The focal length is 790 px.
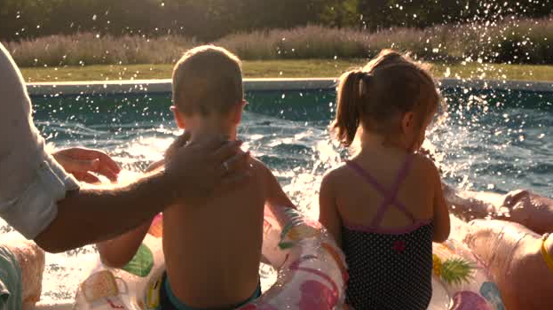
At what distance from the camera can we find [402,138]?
2.97 metres

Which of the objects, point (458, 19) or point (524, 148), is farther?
point (458, 19)

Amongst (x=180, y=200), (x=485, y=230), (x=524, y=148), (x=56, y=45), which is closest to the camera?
(x=180, y=200)

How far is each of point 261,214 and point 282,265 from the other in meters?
0.21

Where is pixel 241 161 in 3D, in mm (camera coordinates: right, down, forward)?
(-107, 20, 2408)

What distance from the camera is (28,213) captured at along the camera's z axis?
2.00 meters

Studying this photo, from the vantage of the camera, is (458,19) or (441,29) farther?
(458,19)

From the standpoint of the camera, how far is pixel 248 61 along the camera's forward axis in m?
17.4

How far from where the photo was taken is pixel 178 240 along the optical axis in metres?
2.59

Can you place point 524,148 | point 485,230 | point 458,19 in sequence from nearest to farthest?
1. point 485,230
2. point 524,148
3. point 458,19

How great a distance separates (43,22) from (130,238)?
2610 cm

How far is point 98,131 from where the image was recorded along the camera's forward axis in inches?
404

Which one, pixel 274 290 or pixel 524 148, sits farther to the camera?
pixel 524 148

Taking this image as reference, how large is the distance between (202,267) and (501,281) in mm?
1320

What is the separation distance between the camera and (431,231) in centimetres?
302

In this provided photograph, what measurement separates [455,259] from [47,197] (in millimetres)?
1697

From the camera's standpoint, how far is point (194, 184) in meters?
2.25

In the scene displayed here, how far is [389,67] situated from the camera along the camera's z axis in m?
2.95

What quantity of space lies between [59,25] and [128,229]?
87.7 ft

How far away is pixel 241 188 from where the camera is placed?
8.51 ft

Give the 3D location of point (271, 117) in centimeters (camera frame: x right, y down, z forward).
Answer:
(-9, -53, 1118)

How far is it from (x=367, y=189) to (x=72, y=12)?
26916 millimetres

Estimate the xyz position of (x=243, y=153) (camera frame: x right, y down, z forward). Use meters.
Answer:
(-0.10, 0.00, 2.40)
